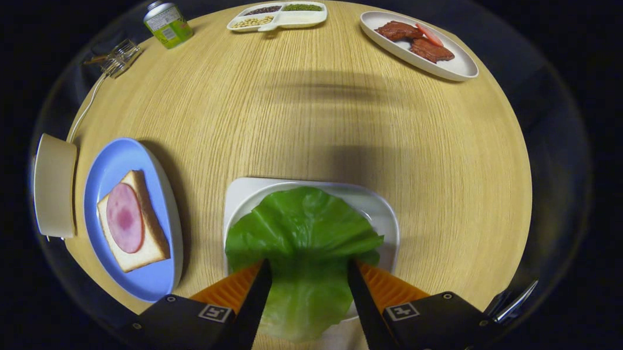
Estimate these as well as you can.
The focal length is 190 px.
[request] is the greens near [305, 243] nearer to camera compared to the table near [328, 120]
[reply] yes
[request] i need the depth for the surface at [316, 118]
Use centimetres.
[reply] 17.1
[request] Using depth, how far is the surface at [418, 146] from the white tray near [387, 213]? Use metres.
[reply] 0.082
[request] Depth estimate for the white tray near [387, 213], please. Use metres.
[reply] 0.146
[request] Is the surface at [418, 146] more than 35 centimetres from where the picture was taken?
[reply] no
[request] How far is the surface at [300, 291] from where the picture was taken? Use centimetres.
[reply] 12.6
